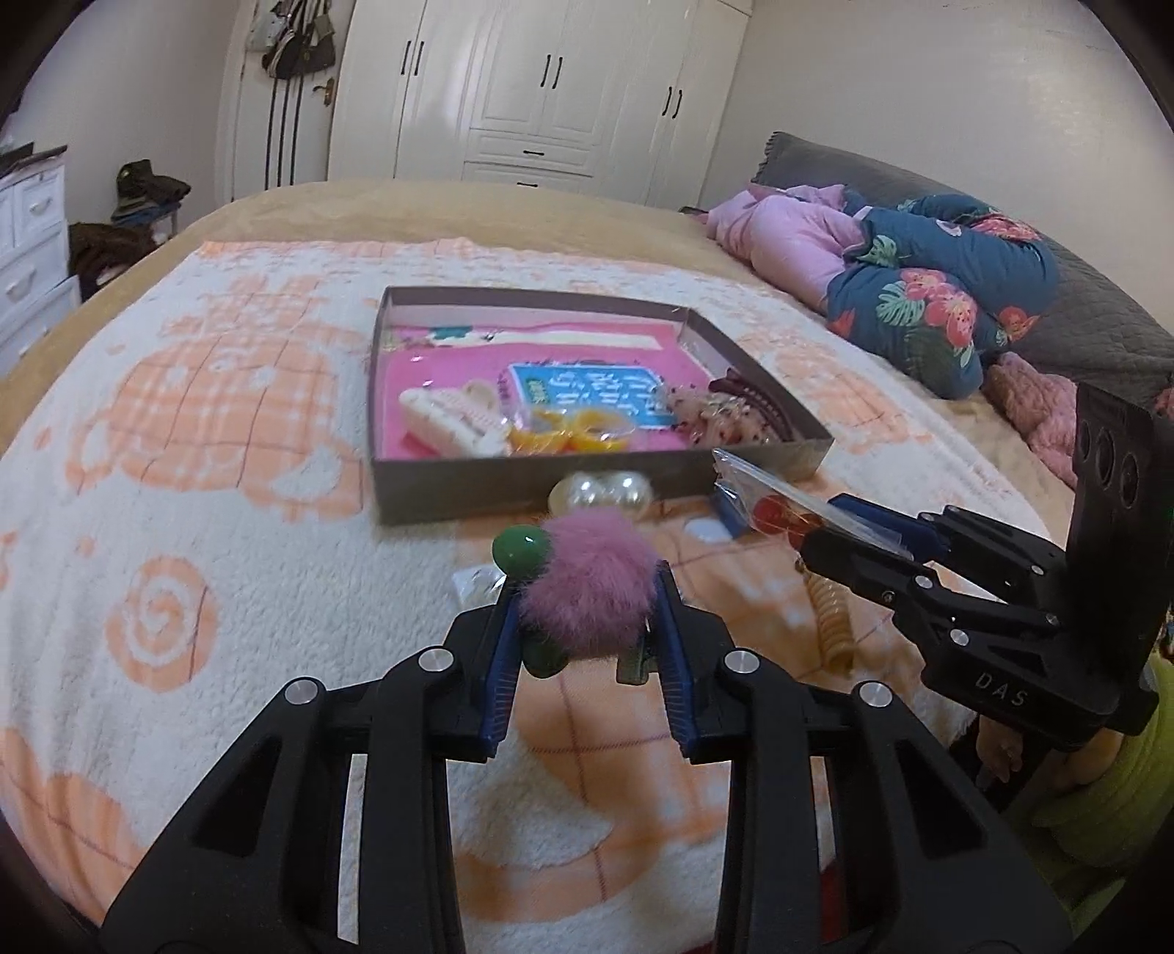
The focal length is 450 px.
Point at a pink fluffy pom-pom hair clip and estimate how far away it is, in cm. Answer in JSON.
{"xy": [585, 568], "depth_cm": 9.4}
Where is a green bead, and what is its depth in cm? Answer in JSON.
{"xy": [519, 548], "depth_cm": 9.9}
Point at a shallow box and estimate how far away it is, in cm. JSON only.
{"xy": [438, 488], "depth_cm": 19.6}
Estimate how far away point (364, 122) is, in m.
1.706
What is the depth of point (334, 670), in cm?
13.5
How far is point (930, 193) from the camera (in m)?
1.098
